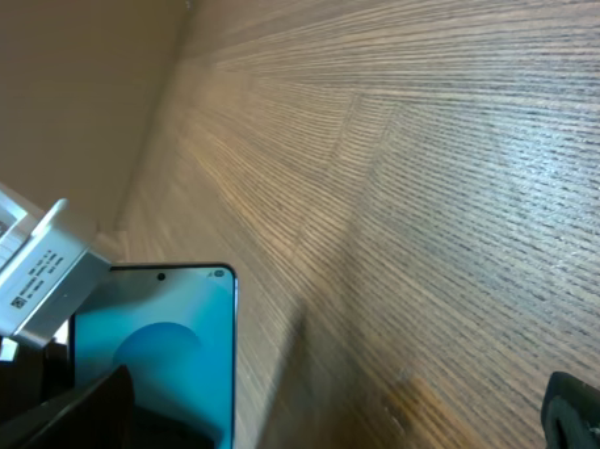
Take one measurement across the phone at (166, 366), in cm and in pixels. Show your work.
Physical size ≈ 6.1 cm
Opposite edges: (74, 364), (234, 368)
Size in the image = √((234 − 74)² + (368 − 364)²) = 160 px
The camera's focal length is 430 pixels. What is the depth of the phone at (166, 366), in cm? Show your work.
Depth = focal length × physical size ÷ size in the image = 430 × 6.1 ÷ 160 = 16.4 cm
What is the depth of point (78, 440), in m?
0.076
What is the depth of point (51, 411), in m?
0.071
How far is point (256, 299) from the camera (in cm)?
24.6
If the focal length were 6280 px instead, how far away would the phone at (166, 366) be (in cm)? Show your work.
Depth = focal length × physical size ÷ size in the image = 6280 × 6.1 ÷ 160 = 239.4 cm
